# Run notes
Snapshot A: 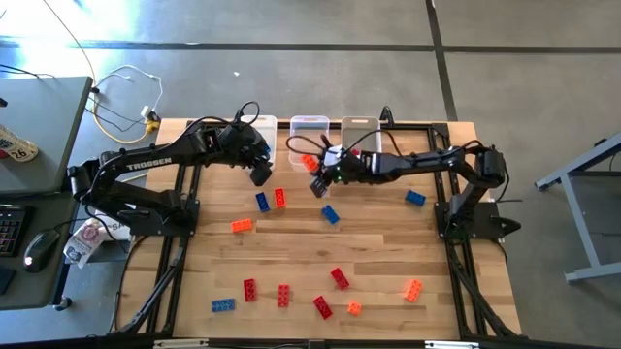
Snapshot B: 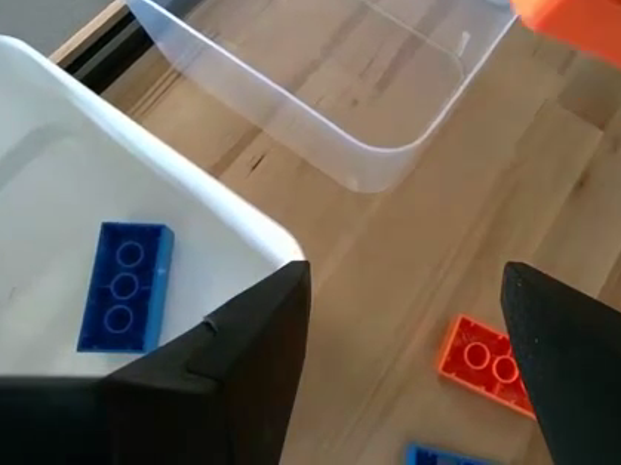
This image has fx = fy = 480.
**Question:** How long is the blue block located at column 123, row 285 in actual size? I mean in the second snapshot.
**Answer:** 2.5 inches.

